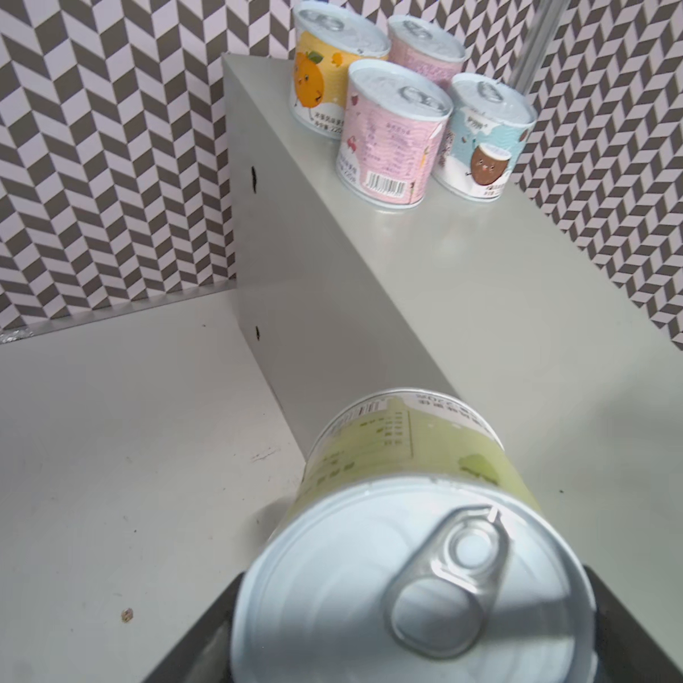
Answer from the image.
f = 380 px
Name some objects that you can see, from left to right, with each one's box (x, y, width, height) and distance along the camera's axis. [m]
1. yellow tin can: [290, 1, 100, 138], 0.278 m
2. pink tin can: [336, 60, 116, 148], 0.249 m
3. pink tin can: [388, 15, 79, 75], 0.330 m
4. light blue tin can: [433, 73, 104, 128], 0.295 m

